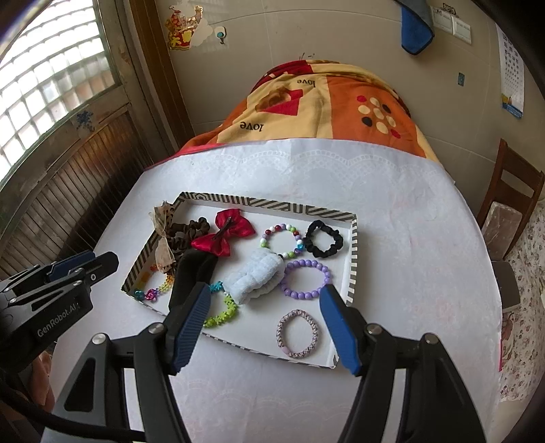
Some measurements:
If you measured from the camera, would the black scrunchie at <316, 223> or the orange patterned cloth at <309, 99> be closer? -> Out of the black scrunchie at <316, 223> and the orange patterned cloth at <309, 99>, closest to the camera is the black scrunchie.
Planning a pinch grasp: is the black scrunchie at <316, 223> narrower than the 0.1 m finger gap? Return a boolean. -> True
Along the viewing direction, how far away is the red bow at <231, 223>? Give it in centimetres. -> The red bow at <231, 223> is at a depth of 34.7 cm.
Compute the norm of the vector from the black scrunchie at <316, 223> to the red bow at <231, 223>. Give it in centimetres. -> The black scrunchie at <316, 223> and the red bow at <231, 223> are 14.0 cm apart.
